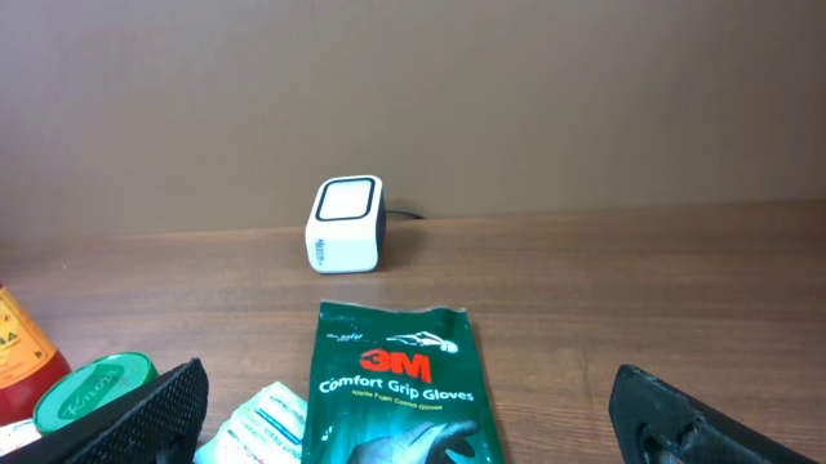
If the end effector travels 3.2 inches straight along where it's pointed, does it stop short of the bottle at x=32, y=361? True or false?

true

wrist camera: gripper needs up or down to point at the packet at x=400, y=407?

down

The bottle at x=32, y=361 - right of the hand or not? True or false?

false

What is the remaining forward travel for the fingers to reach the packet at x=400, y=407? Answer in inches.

5.3 inches

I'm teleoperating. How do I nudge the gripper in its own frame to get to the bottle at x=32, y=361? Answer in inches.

left by 12.3 inches / down by 6.7 inches / forward by 7.6 inches

